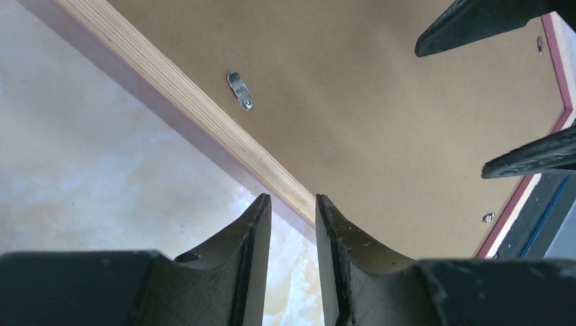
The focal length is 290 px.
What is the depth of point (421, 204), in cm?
27.4
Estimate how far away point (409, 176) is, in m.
0.261
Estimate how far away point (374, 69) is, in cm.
22.3
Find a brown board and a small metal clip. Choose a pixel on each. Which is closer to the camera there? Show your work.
Brown board: at (382, 123), depth ~ 23.7 cm
Small metal clip: at (236, 84), depth ~ 17.2 cm
Compare the depths: 17.2 < 23.7
Closer: small metal clip
